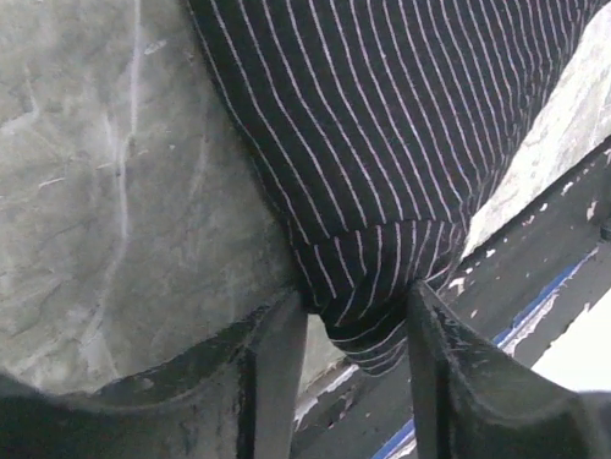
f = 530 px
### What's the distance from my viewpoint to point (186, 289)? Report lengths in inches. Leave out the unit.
5.2

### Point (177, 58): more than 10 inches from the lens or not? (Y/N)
N.

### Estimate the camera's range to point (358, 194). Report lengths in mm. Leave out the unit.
131

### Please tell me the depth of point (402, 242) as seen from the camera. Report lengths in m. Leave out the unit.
0.136

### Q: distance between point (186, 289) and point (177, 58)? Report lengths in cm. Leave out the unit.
5.4

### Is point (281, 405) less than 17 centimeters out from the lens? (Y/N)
Y.

